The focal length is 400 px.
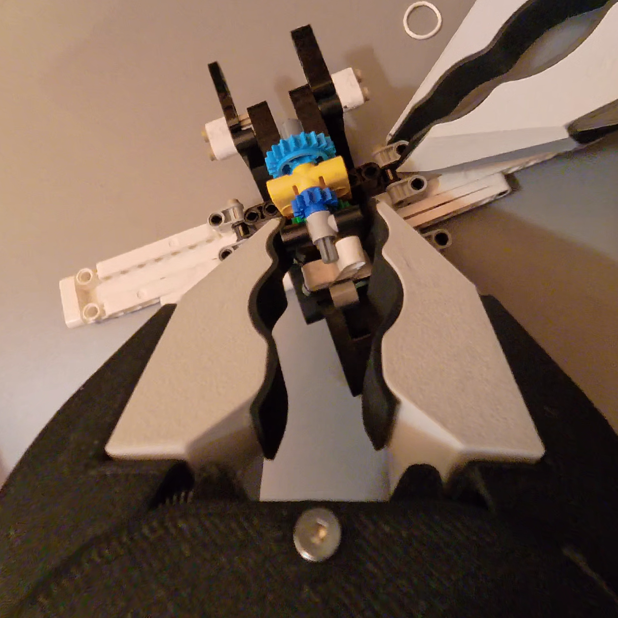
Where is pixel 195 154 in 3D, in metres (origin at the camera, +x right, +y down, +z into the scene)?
(-0.052, -0.072, 0.177)

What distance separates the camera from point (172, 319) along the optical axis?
91mm

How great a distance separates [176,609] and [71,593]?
0.041ft

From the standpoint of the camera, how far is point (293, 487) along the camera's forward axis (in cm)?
17.9

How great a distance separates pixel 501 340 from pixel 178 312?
0.235 feet

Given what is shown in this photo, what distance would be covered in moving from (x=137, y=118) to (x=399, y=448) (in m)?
0.183

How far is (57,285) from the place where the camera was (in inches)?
7.38

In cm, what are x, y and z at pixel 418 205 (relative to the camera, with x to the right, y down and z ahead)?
(4.6, -4.4, 15.9)

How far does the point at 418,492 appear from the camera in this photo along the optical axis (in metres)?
0.061

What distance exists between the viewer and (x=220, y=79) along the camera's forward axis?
140mm

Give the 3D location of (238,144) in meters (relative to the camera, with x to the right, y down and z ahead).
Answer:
(-0.025, -0.060, 0.139)

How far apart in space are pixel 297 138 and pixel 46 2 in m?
0.171

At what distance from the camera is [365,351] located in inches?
5.55

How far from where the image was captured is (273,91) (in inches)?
6.77

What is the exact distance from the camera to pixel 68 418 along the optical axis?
0.072 metres

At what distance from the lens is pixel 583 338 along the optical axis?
162mm
